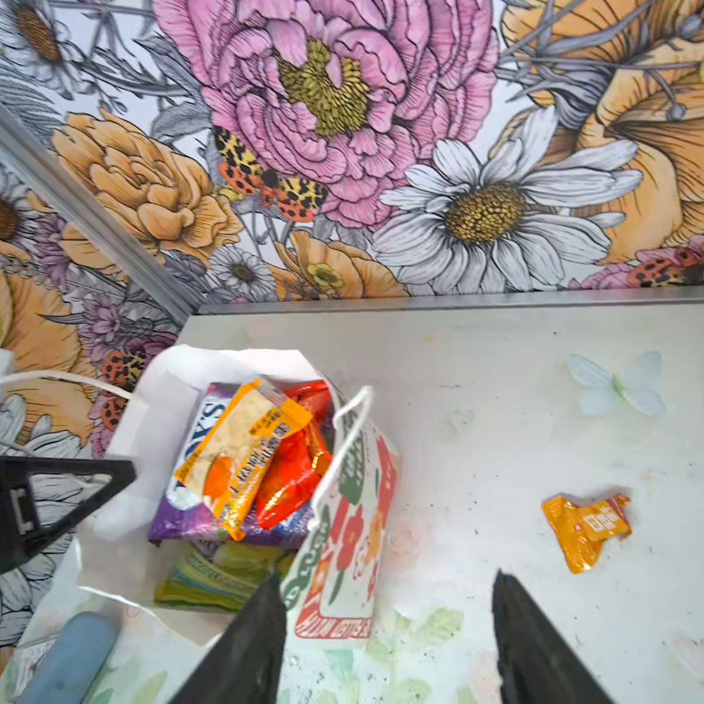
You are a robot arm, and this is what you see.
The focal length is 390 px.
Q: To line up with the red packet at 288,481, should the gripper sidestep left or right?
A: left
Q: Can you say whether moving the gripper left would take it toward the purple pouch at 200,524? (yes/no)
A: Yes
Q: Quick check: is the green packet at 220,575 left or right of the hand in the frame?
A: left
